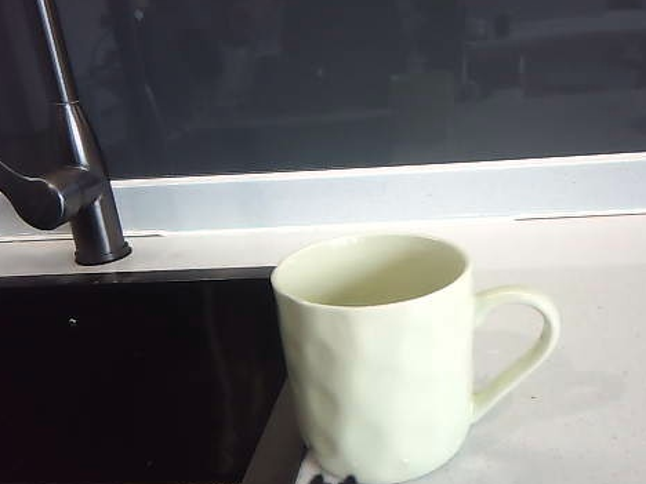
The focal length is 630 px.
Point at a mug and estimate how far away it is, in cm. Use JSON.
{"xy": [380, 312], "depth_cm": 25.4}
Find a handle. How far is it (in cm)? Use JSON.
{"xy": [490, 298], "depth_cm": 28.5}
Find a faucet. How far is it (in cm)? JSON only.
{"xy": [73, 195], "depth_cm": 52.3}
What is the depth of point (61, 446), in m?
0.43
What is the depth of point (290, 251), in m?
0.57
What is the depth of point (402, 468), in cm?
28.5
